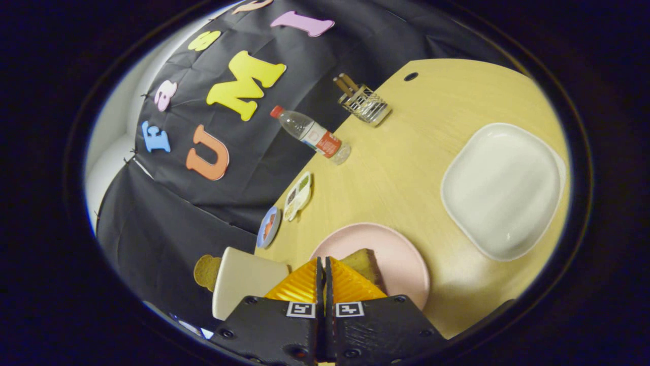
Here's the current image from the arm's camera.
Prompt: Who's farther from the camera here, the small divided tray at (298, 195) or the cream toaster at (244, 287)? Use a full sentence.
Response: For the small divided tray at (298, 195) versus the cream toaster at (244, 287), the deeper object is the small divided tray.

Prompt: Is it the case that the browned slice at (207, 272) is closer to the camera than the pink plate at (401, 259)? Return a boolean.
Response: False

Prompt: In terms of distance to the camera, which is greater: pixel (268, 190) or the pale wooden desk at (405, 152)? Use a full sentence.
Response: Between pixel (268, 190) and the pale wooden desk at (405, 152), the object deeper in the scene is pixel (268, 190).

